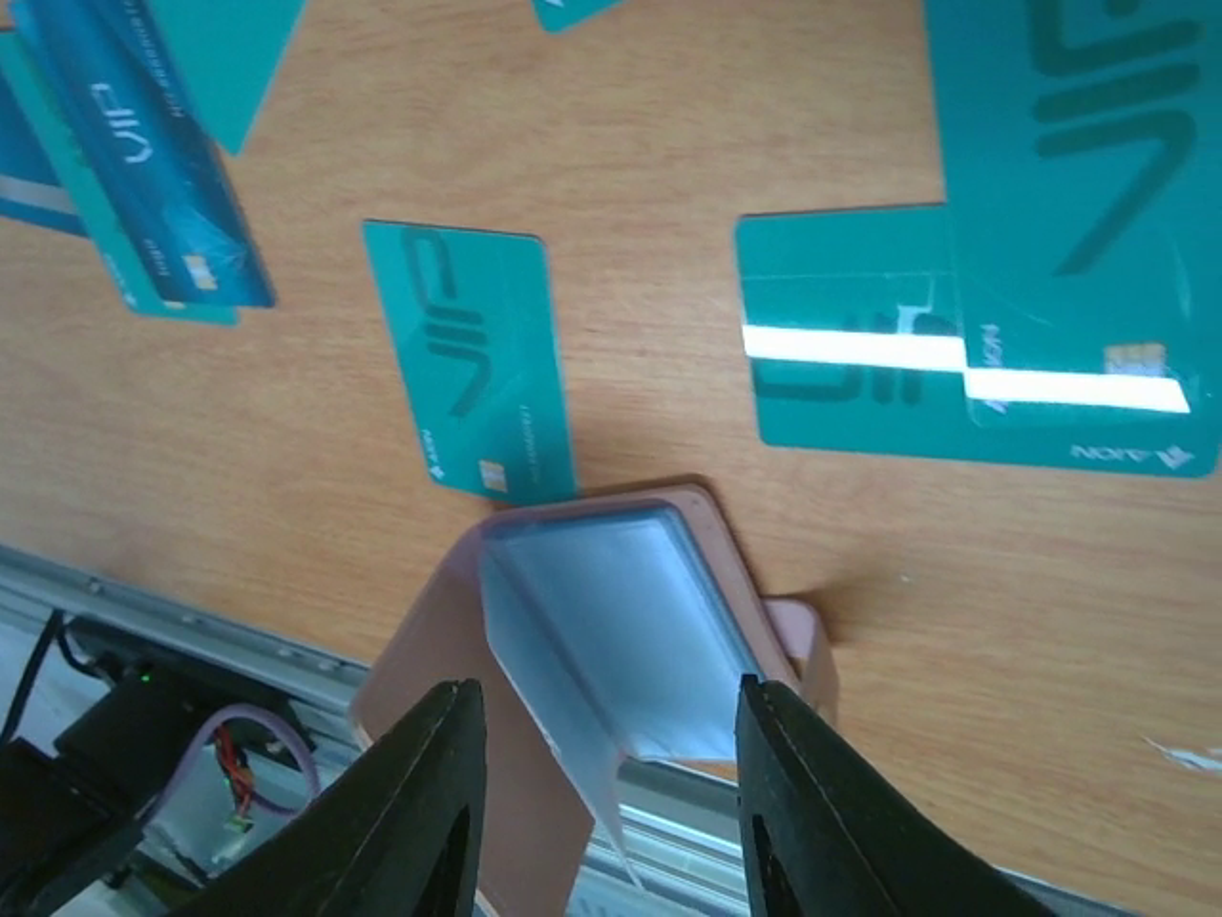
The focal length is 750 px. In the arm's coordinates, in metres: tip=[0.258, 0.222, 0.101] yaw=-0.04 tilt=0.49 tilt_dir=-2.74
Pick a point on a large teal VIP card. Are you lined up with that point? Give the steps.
Large teal VIP card: at (850, 325)
Spot straight below the gripper: (800, 376)
Offset right in the picture ≈ 0.007 m
Offset up in the picture ≈ 0.014 m
Picture right, in the arm's axes = (cos(yaw), sin(yaw)) = (cos(-0.04), sin(-0.04)) = (0.999, -0.040)
Picture up, in the arm's axes = (-sin(yaw), cos(yaw)) = (0.040, 0.999)
Move = offset right * picture right + offset up * picture up = 0.007 * (0.999, -0.040) + 0.014 * (0.040, 0.999) = (0.008, 0.014) m
Target = tip + move = (0.258, 0.222) + (0.008, 0.014) = (0.266, 0.236) m
Length of the move = sqrt(0.008^2 + 0.014^2) = 0.016 m
Lined up (within 0.02 m)? 0.016 < 0.02, so yes
